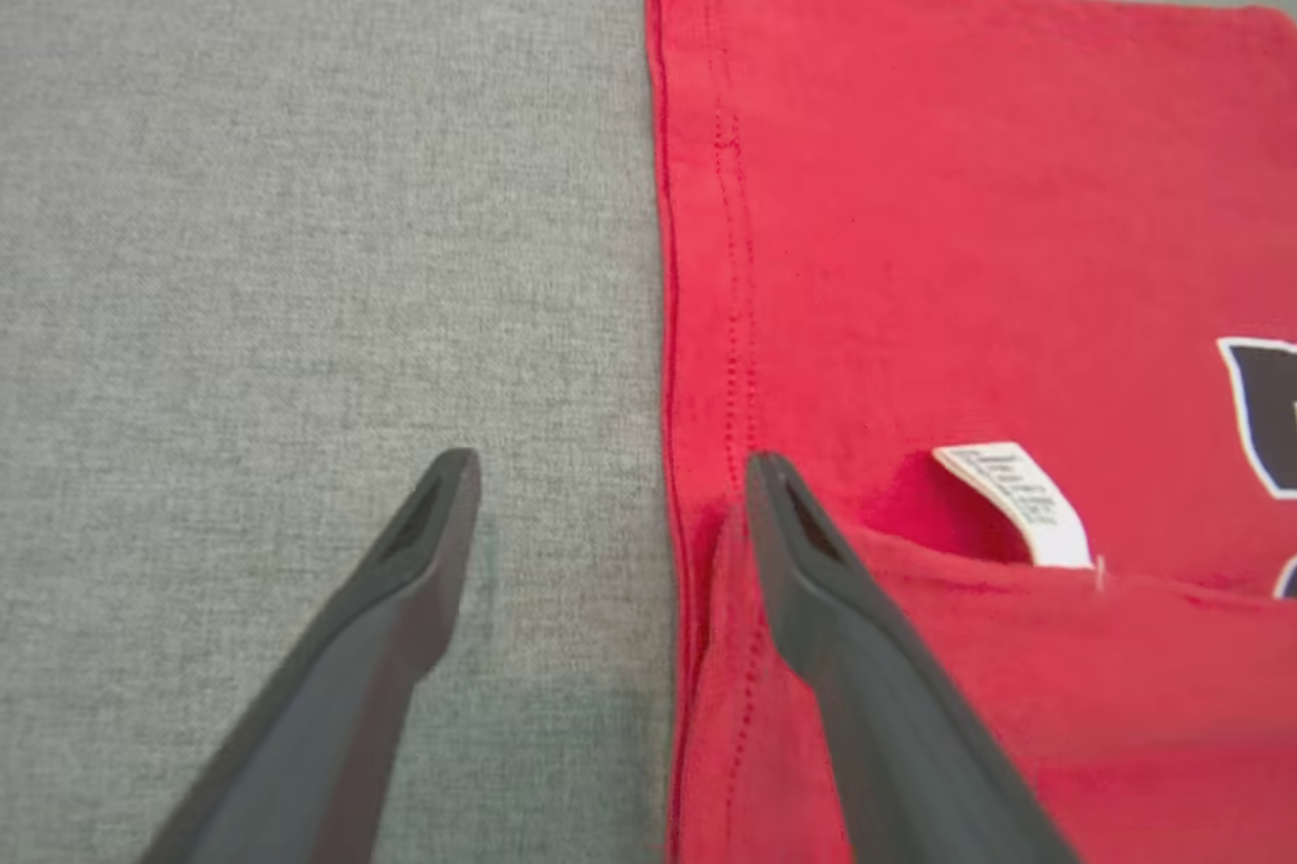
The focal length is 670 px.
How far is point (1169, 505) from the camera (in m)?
0.147
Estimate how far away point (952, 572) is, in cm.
13.3
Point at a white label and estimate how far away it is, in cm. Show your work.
Location: (1013, 504)
Edge pixels: (971, 445), (1086, 567)
Apparent size = sqrt((1086 - 971)^2 + (567 - 445)^2) = 168 px
Actual size: about 3.3 cm
Depth = focal length * actual size / apparent size = 670 * 3.3 / 168 = 13.2 cm
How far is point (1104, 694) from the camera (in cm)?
13.1
